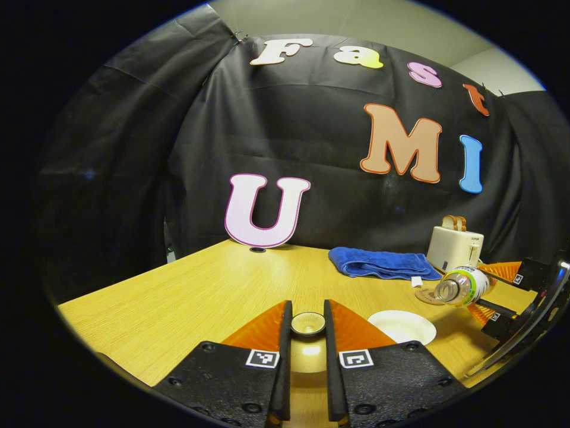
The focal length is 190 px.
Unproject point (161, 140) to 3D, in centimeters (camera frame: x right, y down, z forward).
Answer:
(-50.8, -33.2, 59.3)

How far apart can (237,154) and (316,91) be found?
0.445m

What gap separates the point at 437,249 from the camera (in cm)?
51.0

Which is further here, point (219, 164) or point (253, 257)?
point (219, 164)

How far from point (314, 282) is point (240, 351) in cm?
36.0

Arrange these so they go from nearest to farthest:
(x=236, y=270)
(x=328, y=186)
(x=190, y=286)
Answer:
1. (x=190, y=286)
2. (x=236, y=270)
3. (x=328, y=186)

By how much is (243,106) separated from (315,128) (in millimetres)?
349

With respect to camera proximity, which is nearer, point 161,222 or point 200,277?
point 200,277

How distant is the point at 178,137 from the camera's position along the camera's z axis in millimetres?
676

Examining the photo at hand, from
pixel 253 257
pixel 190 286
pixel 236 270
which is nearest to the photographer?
pixel 190 286

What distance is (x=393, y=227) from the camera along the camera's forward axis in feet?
2.128

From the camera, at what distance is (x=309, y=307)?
11.29 inches

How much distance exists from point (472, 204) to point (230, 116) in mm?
1169

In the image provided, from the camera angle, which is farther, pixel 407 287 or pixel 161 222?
pixel 161 222

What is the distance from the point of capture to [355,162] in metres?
0.644

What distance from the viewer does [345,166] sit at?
25.81 inches

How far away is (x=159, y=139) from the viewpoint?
58.4 cm

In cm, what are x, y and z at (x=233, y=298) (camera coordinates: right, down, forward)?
(-9.6, 16.6, 29.5)

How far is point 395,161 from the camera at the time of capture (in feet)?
1.970

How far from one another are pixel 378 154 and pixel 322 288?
0.558m

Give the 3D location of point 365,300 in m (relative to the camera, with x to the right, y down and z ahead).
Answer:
(0.153, 0.193, 0.312)

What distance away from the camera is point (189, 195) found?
0.713 metres

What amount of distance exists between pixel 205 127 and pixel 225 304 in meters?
0.752
